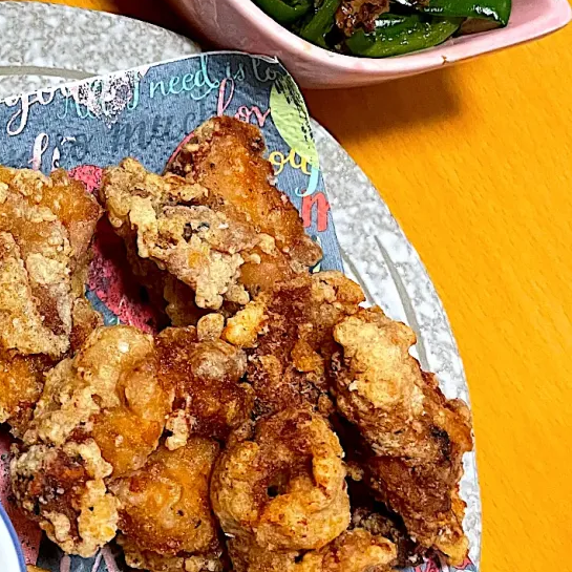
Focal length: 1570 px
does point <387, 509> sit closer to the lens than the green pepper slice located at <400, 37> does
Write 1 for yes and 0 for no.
1
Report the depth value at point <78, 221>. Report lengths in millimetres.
About 343 millimetres.
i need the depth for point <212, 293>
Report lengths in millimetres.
About 338 millimetres.
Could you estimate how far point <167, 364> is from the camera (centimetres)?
About 33.5 centimetres.
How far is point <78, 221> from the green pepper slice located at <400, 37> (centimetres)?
About 10.6 centimetres.
